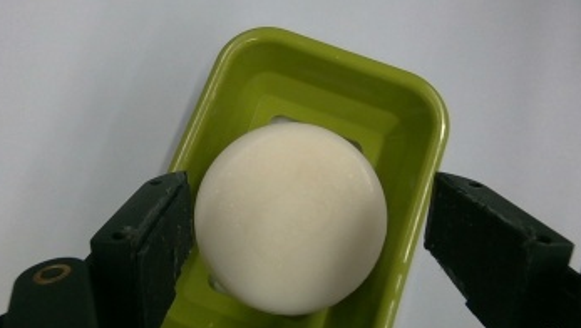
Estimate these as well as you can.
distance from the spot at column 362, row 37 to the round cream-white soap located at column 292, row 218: 11.2 centimetres
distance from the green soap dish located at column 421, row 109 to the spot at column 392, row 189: 3.3 centimetres
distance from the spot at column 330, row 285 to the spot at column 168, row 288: 5.6 centimetres
